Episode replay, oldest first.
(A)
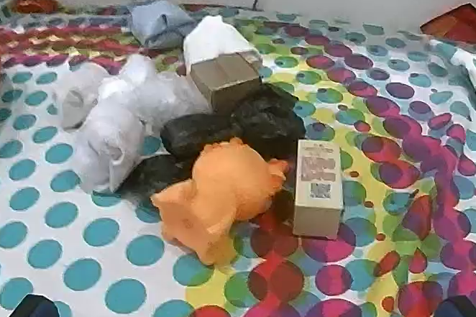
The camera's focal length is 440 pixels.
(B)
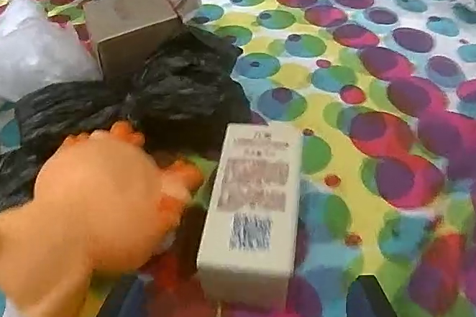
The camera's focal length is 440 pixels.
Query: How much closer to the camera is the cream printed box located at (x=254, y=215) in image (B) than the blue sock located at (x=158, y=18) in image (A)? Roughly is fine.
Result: 28 cm
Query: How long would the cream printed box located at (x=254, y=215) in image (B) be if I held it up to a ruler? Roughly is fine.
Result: 7 cm
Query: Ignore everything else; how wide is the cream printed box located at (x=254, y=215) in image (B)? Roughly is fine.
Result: 3 cm
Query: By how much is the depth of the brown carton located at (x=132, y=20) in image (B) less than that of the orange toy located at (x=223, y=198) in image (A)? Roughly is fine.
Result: 5 cm
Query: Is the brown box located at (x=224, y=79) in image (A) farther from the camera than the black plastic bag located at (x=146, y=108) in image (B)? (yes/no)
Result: Yes
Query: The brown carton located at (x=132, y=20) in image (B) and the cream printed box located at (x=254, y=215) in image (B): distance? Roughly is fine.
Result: 11 cm
